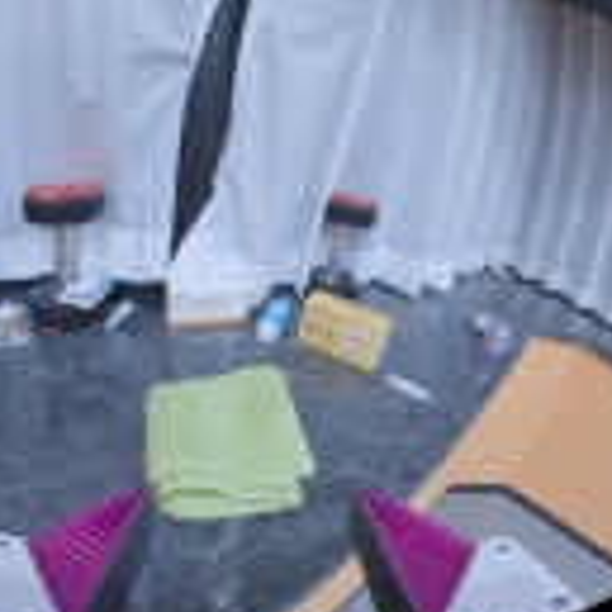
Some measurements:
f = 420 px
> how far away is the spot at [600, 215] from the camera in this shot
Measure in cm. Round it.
158 cm.
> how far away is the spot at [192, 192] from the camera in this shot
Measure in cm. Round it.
78 cm.
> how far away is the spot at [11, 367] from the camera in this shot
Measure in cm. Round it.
57 cm.
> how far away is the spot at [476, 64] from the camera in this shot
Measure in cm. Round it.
104 cm.
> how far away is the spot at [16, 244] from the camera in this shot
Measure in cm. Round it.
72 cm.
